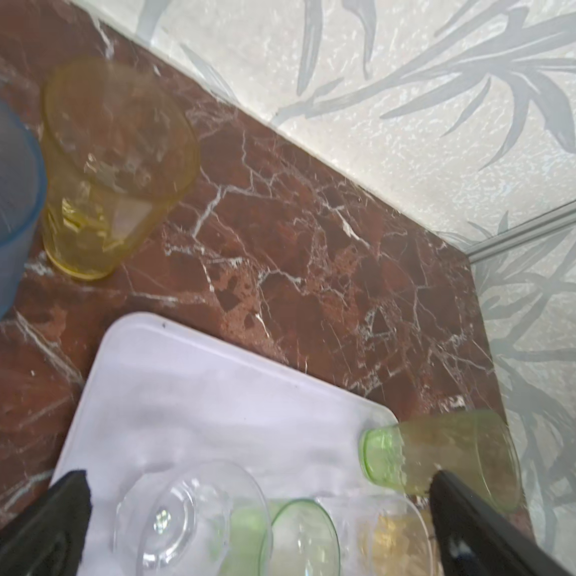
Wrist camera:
Input: Are the gripper fingertips closer than 450 mm to the tray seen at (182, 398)?
Output: Yes
